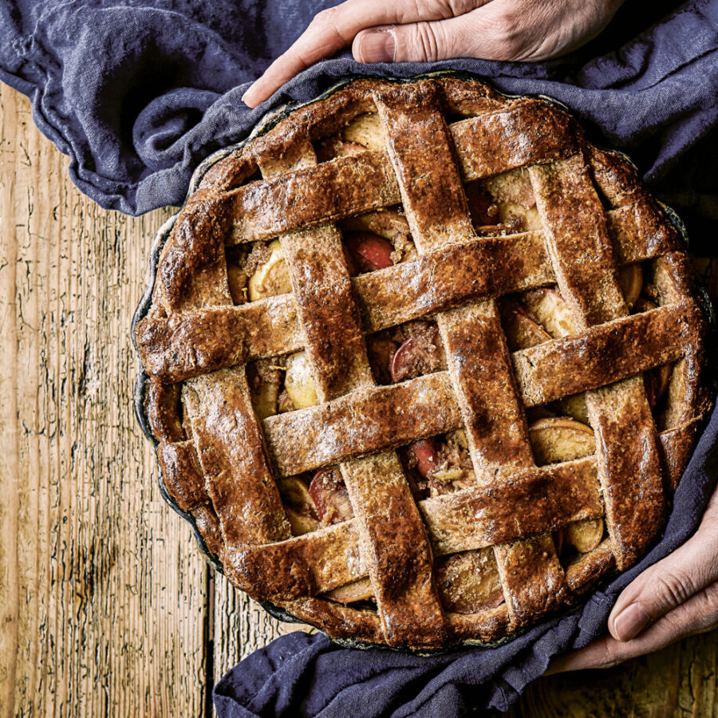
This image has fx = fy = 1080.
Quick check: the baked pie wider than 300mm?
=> no
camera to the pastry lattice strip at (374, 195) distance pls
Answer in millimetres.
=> 476
